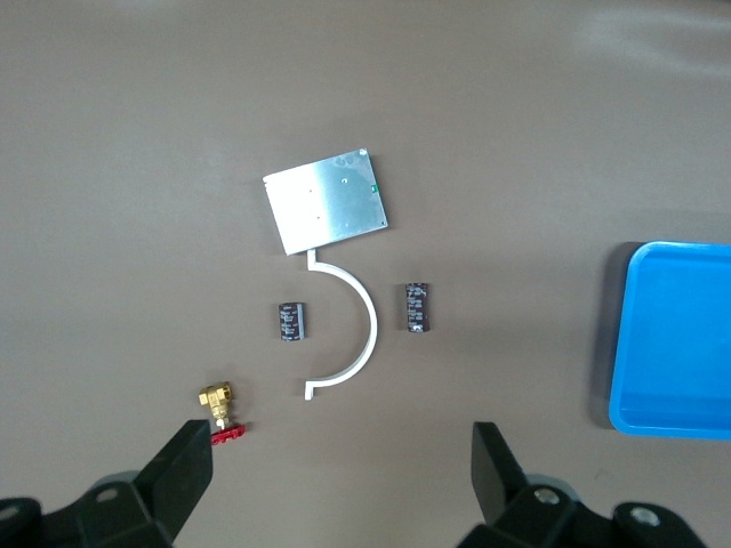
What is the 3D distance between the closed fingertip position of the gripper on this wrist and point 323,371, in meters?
0.446

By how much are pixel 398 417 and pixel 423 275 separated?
20.0cm

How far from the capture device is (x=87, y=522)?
9.6 cm

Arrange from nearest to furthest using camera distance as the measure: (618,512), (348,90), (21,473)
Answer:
(618,512), (348,90), (21,473)

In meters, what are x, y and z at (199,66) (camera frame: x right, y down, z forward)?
(-0.213, -0.266, 0.551)

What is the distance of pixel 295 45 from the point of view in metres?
0.551

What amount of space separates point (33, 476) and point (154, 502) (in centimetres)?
67.6

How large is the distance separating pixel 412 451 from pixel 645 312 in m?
0.374

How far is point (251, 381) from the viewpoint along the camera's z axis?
1.975 feet

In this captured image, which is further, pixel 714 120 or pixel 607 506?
pixel 607 506

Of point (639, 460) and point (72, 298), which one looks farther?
point (639, 460)

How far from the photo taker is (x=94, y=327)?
58.7cm

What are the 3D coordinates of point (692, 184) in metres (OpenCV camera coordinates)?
(0.433, -0.126, 0.586)

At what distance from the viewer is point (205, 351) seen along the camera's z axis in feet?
1.952

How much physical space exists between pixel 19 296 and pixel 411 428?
1.816ft

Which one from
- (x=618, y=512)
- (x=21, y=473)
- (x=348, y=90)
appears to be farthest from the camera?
(x=21, y=473)

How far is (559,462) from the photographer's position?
628mm

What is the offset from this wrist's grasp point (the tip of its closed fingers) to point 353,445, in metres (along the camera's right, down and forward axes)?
(-0.012, 0.171, 0.452)

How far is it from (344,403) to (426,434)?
123 millimetres

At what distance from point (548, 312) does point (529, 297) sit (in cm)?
3.5

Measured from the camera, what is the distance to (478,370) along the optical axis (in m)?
0.608

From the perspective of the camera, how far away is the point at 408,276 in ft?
1.937

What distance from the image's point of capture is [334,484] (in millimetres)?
622

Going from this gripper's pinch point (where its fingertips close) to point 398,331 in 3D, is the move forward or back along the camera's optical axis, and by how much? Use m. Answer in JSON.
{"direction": "forward", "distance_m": 0.435}

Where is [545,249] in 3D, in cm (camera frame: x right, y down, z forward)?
(23.6, -3.9, 59.1)

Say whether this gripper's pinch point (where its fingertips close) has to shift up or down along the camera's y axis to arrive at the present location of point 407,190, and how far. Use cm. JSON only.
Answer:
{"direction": "up", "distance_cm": 17.8}
